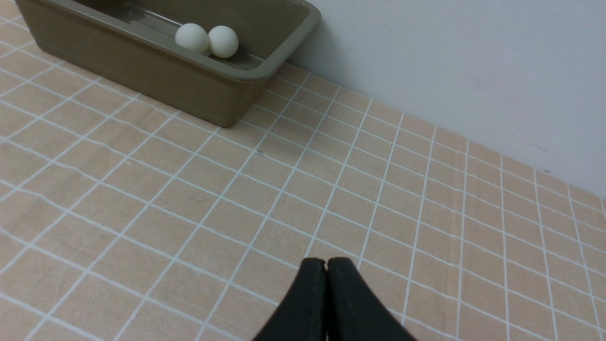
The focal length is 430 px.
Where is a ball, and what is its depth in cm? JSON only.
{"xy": [221, 34], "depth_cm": 55.5}
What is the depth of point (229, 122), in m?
0.47
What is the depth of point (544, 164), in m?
0.59
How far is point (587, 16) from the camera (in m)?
0.47
